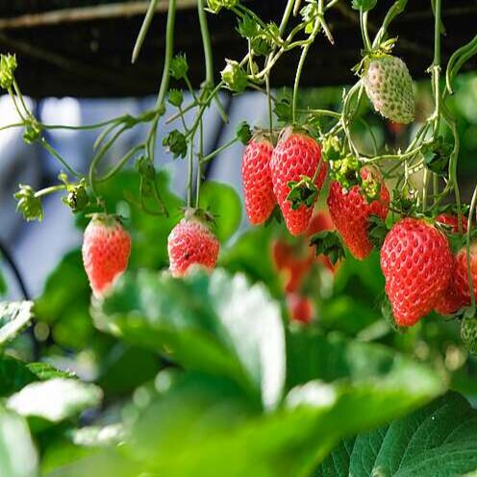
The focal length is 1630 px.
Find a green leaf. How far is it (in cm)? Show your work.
Position in the image: (203, 326)
Edges: (111, 293), (284, 355)
Apparent size = sqrt((284 - 111)^2 + (355 - 293)^2) = 184 px
Real size ≈ 5.6 cm
Depth = focal length * real size / apparent size = 1630 * 5.6 / 184 = 49.6 cm
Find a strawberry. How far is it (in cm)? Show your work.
Position in the image: (414, 268)
Edges: (411, 325), (417, 219)
Apparent size = sqrt((417 - 411)^2 + (325 - 219)^2) = 106 px
Real size ≈ 4.6 cm
Depth = focal length * real size / apparent size = 1630 * 4.6 / 106 = 70.7 cm
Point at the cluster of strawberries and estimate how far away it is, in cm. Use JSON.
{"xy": [413, 237], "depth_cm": 69.6}
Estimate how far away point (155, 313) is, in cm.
49.5
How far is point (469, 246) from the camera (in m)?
0.712
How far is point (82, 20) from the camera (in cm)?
94.0
